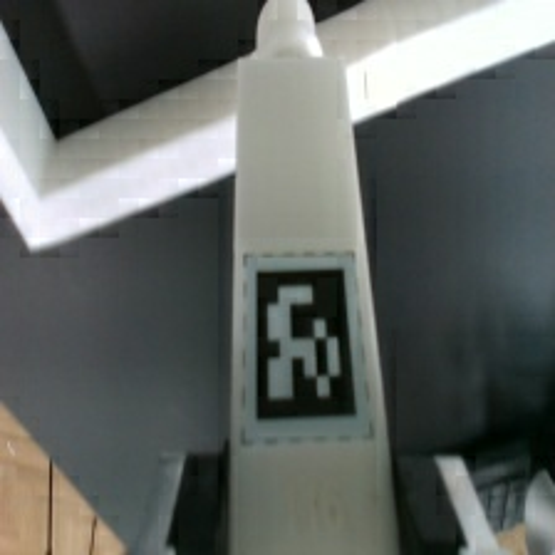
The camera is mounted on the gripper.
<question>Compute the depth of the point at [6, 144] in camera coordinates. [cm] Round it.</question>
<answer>It's about 21 centimeters away.</answer>
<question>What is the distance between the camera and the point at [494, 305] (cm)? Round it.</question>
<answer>The depth is 33 centimeters.</answer>
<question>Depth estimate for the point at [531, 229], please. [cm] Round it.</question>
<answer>Approximately 30 centimeters.</answer>
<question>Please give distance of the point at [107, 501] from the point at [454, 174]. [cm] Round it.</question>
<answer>About 41 centimeters.</answer>
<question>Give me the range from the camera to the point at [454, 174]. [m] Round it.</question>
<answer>It's 0.27 meters away.</answer>
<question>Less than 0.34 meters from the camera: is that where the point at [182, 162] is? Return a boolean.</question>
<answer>True</answer>
